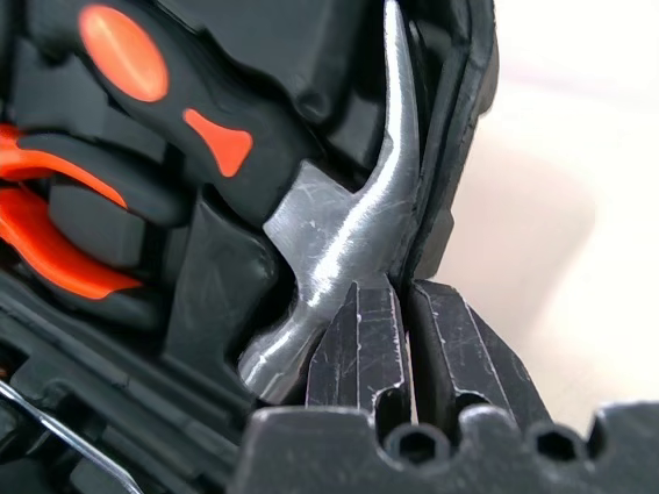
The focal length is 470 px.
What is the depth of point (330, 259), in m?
0.09
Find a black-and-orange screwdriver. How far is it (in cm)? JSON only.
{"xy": [244, 138], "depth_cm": 8.5}
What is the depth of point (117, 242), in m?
0.10
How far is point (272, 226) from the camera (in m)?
0.09
